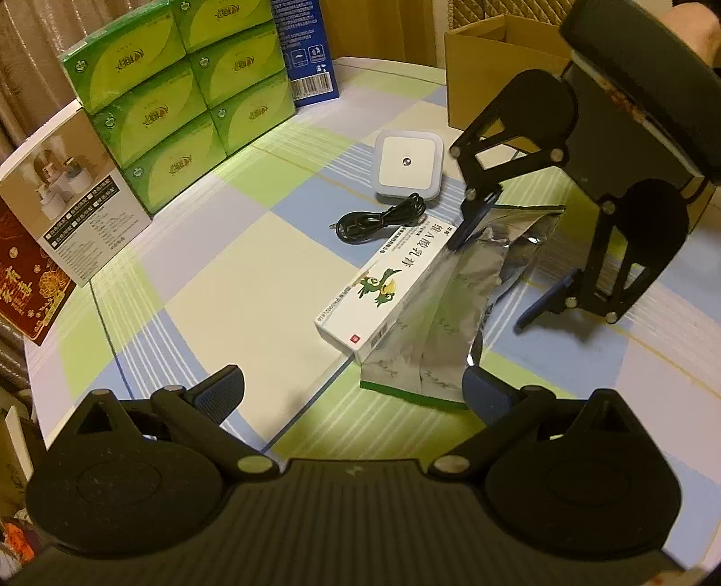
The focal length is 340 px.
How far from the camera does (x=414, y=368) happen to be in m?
0.183

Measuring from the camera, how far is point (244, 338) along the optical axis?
0.819ft

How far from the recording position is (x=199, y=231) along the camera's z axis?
335mm

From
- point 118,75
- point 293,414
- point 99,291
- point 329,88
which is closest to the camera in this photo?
point 293,414

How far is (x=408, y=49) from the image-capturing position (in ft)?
2.557

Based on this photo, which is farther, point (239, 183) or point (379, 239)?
point (239, 183)

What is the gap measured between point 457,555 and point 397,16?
0.991 metres

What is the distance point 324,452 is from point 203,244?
0.237 meters

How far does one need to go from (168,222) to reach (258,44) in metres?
0.256

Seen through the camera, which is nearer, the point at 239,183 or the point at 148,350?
the point at 148,350

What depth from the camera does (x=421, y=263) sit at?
9.16 inches

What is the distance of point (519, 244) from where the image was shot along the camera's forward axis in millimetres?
211

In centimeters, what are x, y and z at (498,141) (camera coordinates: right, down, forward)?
(8.7, -8.8, 17.7)

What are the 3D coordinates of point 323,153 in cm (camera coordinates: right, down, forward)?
(-3.7, -16.0, 38.2)

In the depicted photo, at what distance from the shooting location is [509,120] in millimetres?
160

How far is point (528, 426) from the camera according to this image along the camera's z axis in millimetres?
71

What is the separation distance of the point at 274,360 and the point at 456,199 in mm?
218

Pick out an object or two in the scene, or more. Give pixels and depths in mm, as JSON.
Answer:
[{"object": "foil pouch", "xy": [455, 316], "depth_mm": 181}]
